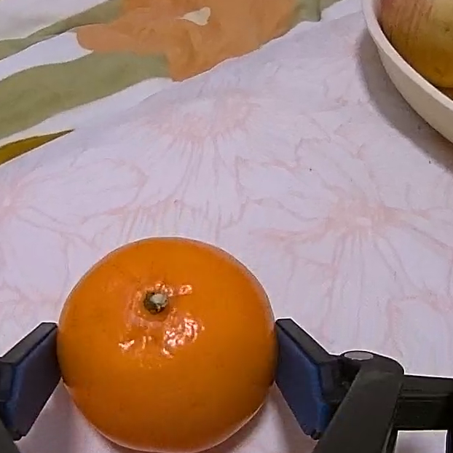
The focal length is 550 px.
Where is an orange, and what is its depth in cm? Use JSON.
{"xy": [167, 349], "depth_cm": 12.0}
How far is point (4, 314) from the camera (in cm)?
18.2
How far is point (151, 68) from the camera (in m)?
0.564
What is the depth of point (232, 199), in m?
0.212
